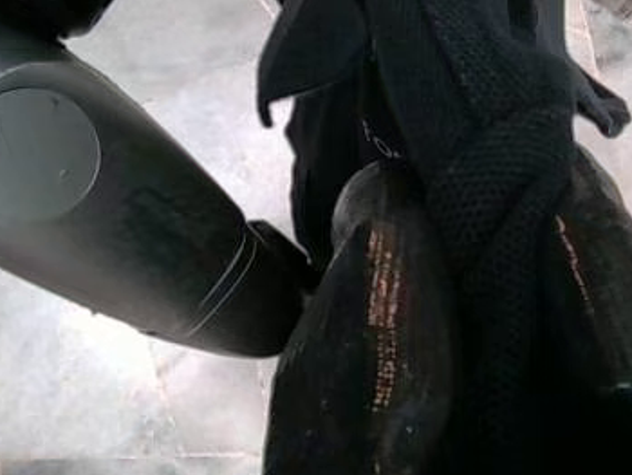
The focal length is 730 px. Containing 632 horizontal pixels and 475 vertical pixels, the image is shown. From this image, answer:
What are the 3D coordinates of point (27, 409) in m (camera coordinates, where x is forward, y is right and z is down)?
(0.939, -0.344, 0.206)

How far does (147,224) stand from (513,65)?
251mm

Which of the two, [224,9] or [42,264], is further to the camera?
[224,9]

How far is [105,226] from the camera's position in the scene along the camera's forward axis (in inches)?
11.58

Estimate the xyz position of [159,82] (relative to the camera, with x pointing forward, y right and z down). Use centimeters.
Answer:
(98.9, -20.4, -20.7)

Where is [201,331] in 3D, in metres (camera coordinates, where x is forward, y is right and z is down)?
(0.372, -0.056, 0.046)

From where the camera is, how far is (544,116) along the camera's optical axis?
70mm

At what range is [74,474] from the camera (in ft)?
3.022

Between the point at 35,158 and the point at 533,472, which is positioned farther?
the point at 35,158

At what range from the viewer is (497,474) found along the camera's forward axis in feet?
0.211

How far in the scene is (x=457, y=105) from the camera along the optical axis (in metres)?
0.071

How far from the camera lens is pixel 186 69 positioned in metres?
0.989

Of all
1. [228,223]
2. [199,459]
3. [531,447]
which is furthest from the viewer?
[199,459]

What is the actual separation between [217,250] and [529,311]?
29.0cm

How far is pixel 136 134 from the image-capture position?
0.297 meters

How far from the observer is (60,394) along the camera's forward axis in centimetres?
93.7

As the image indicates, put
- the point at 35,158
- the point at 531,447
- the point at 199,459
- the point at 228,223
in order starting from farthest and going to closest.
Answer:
1. the point at 199,459
2. the point at 228,223
3. the point at 35,158
4. the point at 531,447

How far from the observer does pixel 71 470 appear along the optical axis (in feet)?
3.024

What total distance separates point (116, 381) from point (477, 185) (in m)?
0.918

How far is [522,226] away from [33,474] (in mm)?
970

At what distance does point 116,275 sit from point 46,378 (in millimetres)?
693

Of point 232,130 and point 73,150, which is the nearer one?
point 73,150

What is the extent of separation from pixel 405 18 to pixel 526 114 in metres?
0.017
